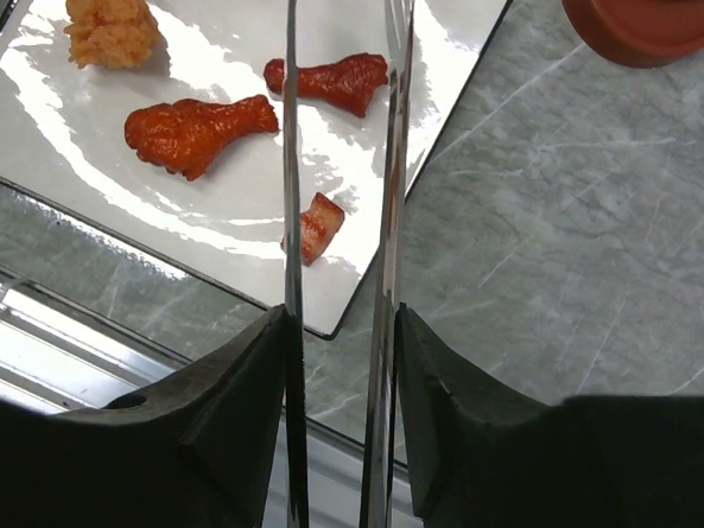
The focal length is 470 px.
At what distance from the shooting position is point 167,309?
0.264 meters

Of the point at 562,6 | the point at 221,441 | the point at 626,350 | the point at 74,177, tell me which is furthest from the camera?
the point at 626,350

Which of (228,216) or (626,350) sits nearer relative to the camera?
(228,216)

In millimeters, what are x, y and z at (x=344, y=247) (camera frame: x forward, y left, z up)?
(258, 4, 9)

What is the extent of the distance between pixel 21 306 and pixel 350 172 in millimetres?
193

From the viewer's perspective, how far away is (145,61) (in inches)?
9.38

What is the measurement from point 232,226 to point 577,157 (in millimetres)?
212

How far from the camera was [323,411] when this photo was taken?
28.3 cm

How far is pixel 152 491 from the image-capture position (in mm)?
58

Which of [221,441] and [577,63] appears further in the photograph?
[577,63]

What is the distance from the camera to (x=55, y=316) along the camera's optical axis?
256 millimetres

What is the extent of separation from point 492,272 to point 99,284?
227 mm

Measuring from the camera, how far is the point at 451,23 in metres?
0.246

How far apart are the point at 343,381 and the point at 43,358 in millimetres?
168

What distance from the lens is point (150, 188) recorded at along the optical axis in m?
0.243

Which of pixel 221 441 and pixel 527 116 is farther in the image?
pixel 527 116

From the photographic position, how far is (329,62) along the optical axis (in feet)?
0.818

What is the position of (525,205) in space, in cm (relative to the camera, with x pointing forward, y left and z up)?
(28.4, -10.6, 3.6)

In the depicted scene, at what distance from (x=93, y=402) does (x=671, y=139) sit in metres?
0.386

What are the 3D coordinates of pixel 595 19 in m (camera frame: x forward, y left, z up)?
(0.262, -0.140, 0.140)

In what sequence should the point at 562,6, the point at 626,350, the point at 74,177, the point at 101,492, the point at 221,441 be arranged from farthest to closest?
the point at 626,350
the point at 562,6
the point at 74,177
the point at 221,441
the point at 101,492

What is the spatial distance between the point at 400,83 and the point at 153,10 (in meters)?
0.132

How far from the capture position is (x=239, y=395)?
9.1cm
